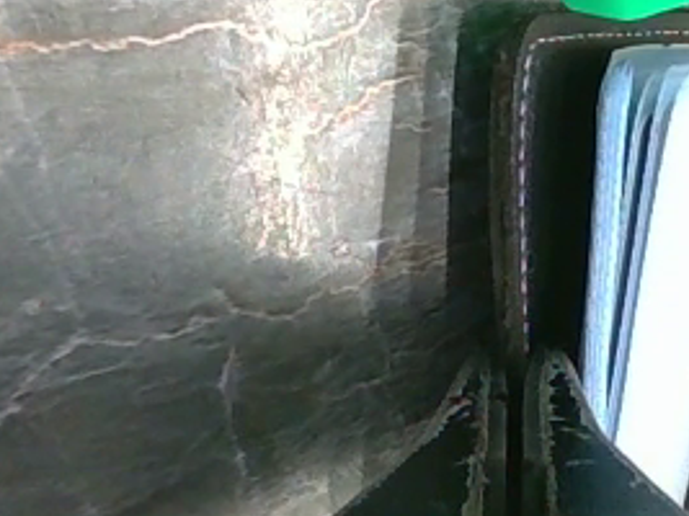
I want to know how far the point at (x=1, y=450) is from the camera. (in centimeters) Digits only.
10.7
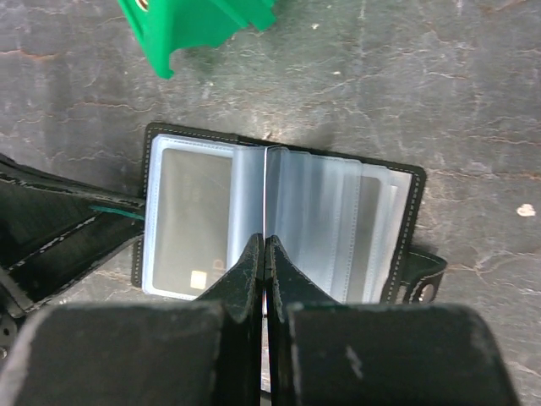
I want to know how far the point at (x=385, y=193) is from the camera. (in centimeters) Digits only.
17.0
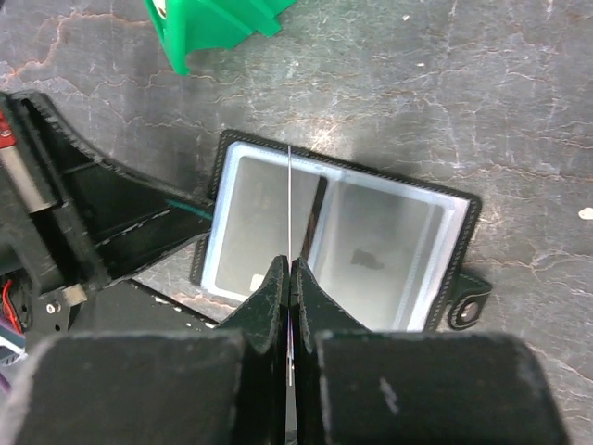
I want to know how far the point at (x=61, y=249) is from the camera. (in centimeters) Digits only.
17.1
